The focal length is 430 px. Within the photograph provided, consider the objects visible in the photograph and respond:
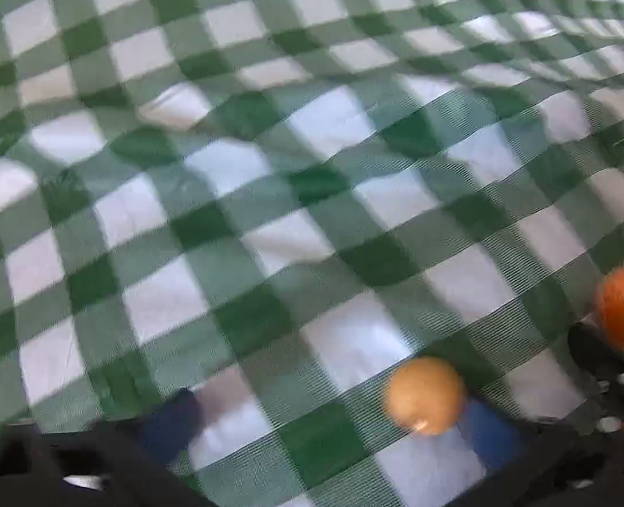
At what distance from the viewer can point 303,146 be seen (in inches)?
8.01

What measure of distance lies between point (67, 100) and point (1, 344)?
13.2cm

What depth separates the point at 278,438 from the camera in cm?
14.1

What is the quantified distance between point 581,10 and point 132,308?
1.602 ft

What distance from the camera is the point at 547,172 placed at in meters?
0.205

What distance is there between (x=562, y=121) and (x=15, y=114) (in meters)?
0.301

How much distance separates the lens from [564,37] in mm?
291

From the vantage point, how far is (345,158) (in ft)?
0.678

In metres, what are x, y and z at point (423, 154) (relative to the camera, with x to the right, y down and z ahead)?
(0.057, -0.051, 0.212)

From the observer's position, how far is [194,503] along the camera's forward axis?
62 millimetres

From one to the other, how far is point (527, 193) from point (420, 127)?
2.61 inches

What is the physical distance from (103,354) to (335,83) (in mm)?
171

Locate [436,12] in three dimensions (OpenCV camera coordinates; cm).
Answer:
(9.3, -18.9, 28.5)

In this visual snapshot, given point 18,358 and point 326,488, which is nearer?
point 326,488

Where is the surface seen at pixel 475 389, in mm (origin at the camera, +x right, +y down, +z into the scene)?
(62, 51, 149)

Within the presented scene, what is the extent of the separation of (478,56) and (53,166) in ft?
0.877

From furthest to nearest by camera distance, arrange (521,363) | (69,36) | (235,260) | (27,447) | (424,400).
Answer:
(69,36) > (235,260) > (521,363) > (424,400) > (27,447)

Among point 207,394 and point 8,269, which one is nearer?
point 207,394

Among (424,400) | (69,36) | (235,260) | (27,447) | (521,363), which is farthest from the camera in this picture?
(69,36)

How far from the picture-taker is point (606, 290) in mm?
160

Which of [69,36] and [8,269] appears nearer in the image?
[8,269]

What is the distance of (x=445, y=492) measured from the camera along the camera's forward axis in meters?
0.129

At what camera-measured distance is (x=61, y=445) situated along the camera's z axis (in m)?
0.079
